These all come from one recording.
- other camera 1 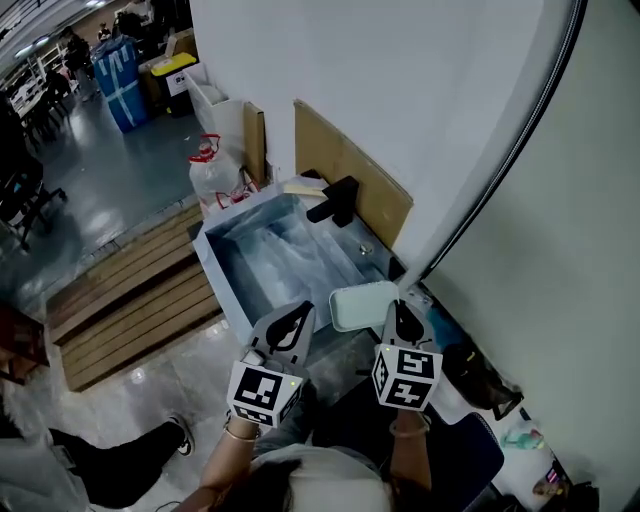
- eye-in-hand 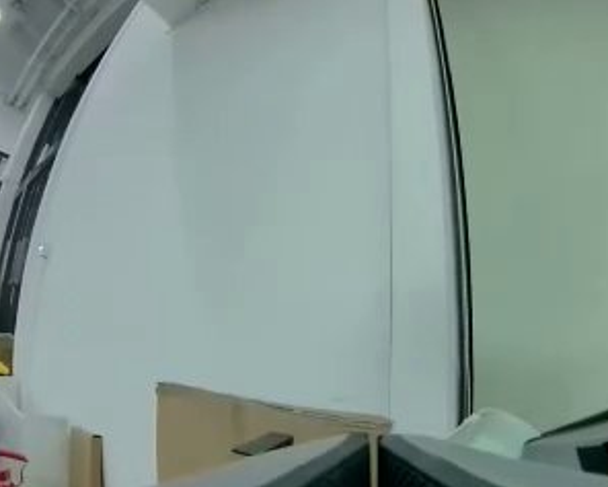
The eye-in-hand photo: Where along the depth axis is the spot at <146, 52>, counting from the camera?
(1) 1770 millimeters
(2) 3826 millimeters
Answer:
(1)
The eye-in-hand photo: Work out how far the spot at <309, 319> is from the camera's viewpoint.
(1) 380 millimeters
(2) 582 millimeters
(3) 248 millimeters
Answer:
(2)
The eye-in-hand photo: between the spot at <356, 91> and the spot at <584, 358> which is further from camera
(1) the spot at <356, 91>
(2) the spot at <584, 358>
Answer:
(1)
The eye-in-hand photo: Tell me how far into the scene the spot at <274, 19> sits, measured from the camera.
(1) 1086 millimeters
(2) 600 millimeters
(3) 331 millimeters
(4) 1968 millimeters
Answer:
(1)
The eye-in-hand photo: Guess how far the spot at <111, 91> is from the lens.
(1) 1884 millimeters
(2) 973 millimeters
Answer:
(1)
